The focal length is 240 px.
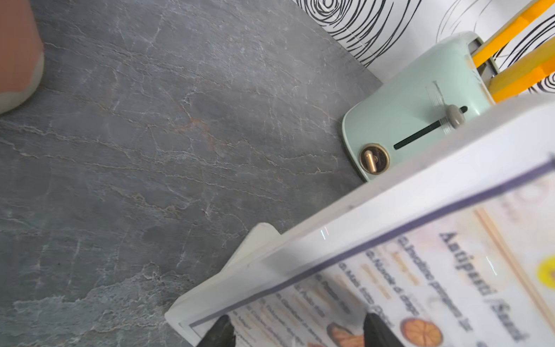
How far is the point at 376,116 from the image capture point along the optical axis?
0.912 feet

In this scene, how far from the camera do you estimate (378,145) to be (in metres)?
0.279

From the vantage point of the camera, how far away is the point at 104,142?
189mm

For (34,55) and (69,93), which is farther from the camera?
(69,93)

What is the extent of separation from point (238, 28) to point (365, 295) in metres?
0.315

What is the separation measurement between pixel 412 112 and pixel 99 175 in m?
0.285

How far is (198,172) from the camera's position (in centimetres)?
21.7

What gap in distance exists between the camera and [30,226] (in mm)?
154

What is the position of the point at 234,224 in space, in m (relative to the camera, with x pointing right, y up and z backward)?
(-0.038, -0.044, -0.217)

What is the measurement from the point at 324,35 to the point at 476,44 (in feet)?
0.728

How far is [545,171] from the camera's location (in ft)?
0.168

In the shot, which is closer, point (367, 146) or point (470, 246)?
point (470, 246)

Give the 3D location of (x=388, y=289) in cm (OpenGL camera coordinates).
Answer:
(3.8, -3.7, -7.6)

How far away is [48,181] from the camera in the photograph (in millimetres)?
165

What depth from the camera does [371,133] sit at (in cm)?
28.6

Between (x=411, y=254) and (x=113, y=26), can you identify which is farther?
(x=113, y=26)

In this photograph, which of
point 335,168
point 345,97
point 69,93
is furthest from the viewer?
point 345,97

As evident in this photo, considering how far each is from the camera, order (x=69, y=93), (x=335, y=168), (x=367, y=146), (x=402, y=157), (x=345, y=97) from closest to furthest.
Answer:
(x=69, y=93) < (x=402, y=157) < (x=367, y=146) < (x=335, y=168) < (x=345, y=97)

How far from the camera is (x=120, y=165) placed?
0.619 feet

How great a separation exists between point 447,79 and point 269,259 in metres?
0.237

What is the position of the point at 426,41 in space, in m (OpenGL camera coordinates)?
(0.285, 0.235, -0.435)

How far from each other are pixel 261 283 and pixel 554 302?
0.312 ft

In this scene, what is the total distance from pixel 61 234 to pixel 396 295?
0.194 meters
